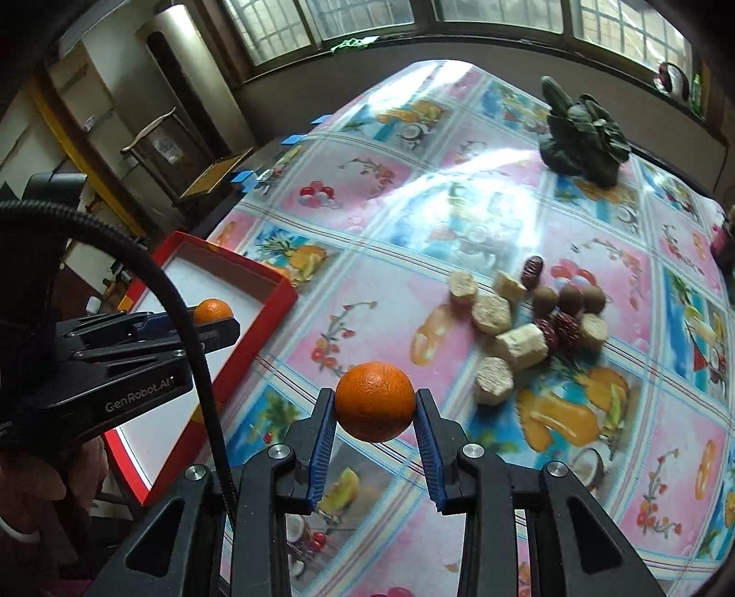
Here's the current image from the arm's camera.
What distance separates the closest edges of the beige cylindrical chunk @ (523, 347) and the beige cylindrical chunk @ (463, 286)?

About 3.8 centimeters

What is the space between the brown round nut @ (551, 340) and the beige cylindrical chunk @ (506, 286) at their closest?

About 2.0 centimeters

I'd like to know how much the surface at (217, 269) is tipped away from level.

About 3 degrees

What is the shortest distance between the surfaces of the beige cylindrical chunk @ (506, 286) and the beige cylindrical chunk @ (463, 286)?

About 1.4 centimeters

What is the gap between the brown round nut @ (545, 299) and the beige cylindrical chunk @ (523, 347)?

About 2.3 centimeters

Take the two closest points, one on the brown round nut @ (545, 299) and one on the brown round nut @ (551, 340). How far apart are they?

About 1.0 centimeters

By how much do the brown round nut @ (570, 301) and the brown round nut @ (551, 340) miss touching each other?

About 1.8 centimeters

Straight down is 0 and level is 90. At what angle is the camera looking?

About 36 degrees

